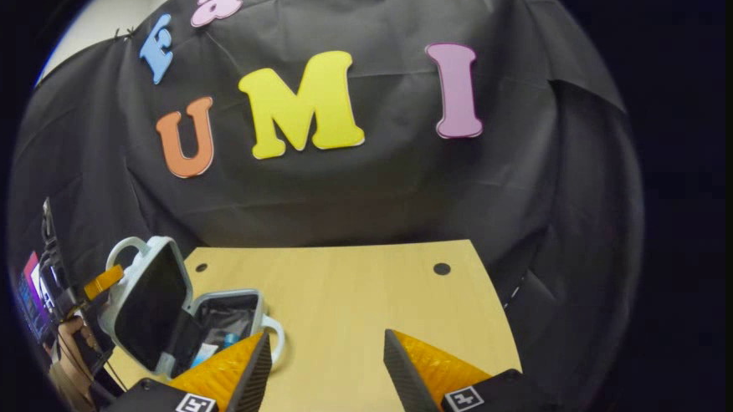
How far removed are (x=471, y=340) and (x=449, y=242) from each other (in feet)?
1.443

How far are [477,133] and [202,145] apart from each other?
88.3cm

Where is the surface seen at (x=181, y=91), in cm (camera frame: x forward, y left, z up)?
(70.7, 58.8, 47.8)

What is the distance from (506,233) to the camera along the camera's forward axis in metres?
0.949

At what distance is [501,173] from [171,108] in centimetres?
114.4

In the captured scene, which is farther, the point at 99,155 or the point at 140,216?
the point at 140,216

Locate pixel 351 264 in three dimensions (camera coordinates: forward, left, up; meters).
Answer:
(0.858, 0.043, -0.209)

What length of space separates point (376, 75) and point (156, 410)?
839mm

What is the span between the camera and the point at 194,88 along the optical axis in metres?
0.709

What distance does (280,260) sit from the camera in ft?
2.961

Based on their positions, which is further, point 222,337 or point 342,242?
point 342,242

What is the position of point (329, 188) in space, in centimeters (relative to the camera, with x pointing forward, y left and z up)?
(86.2, 11.4, 6.5)

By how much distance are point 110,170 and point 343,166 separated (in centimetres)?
95.1

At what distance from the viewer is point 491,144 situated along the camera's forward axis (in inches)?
31.82

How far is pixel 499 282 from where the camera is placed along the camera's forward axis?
3.456 ft

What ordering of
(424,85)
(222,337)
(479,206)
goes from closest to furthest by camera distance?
(222,337)
(424,85)
(479,206)

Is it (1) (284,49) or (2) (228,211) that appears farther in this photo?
(2) (228,211)

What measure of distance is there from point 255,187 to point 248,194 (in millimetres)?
40

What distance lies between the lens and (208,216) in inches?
35.40

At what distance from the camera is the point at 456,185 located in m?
0.866

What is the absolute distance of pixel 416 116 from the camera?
760 millimetres

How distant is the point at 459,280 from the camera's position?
2.455 ft

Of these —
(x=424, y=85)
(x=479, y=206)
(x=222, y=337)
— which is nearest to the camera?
(x=222, y=337)
